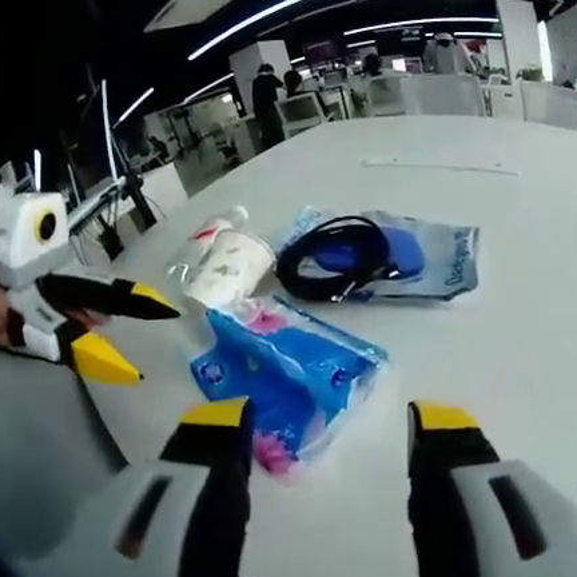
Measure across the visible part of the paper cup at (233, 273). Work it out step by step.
Real size ≈ 5.5 cm
Opposite edges: (205, 256), (256, 287)
Apparent size = √((256 − 205)² + (287 − 256)²) = 60 px
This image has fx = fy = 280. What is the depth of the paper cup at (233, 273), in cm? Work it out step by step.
Distance from the camera = focal length × real size / apparent size = 280 × 5.5 / 60 = 25.7 cm
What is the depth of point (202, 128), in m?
4.568
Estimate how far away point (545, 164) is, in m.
0.381
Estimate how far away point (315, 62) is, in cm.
282.8
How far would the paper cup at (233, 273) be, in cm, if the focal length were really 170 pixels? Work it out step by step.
Distance from the camera = focal length × real size / apparent size = 170 × 5.5 / 60 = 15.6 cm
